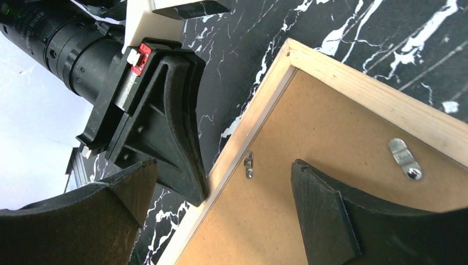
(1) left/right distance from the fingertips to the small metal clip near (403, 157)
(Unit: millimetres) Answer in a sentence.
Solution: The side-to-side move that centers the gripper on the small metal clip near (403, 157) is 97 mm to the right.
